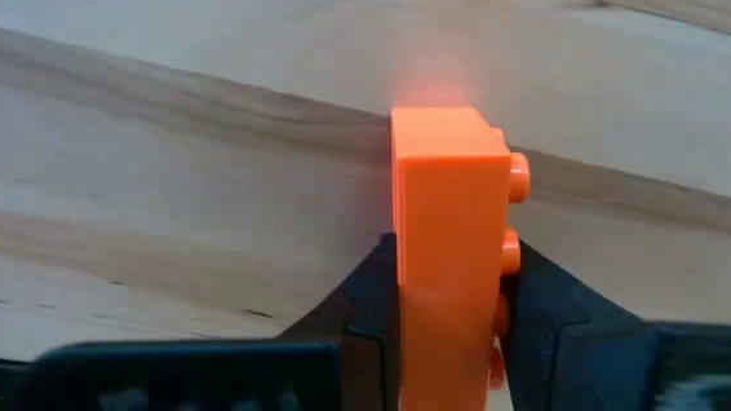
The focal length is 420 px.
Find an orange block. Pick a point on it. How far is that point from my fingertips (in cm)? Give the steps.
Where the fingertips would meet: pixel (445, 251), depth ~ 10.9 cm
Orange block: pixel (461, 173), depth ~ 7.1 cm
Forward = object depth - fingertip depth = 7.1 - 10.9 = -3.8 cm
Right of the fingertips ~ -0.1 cm
Down from the fingertips ~ -2.0 cm
Distance = sqrt(forward**2 + right**2 + down**2) = sqrt((-3.8)**2 + (-0.1)**2 + (-2.0)**2) = 4.3 cm
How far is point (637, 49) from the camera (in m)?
0.095
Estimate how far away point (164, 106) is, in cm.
9.4
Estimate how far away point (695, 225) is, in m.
0.114
